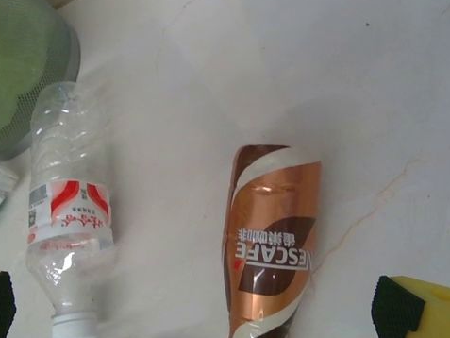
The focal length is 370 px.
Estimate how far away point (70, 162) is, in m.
0.308
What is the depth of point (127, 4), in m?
0.438
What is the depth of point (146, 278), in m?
0.301
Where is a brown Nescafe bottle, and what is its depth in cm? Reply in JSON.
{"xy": [272, 206], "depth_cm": 22.2}
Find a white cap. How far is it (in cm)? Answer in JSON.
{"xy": [77, 327], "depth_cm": 26.9}
